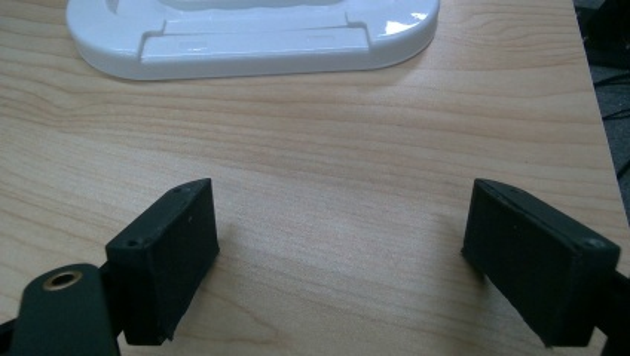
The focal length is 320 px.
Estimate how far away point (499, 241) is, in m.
0.08
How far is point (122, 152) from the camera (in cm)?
11.9
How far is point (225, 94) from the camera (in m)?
0.13
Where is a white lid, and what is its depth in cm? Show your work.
Position in the image: (147, 40)
Edge pixels: (75, 40), (430, 40)
Span in the image = 430 - 75 = 355 px
Actual span ≈ 15.0 cm
Distance = focal length × actual span / span in the image = 320 × 15.0 / 355 = 13.5 cm
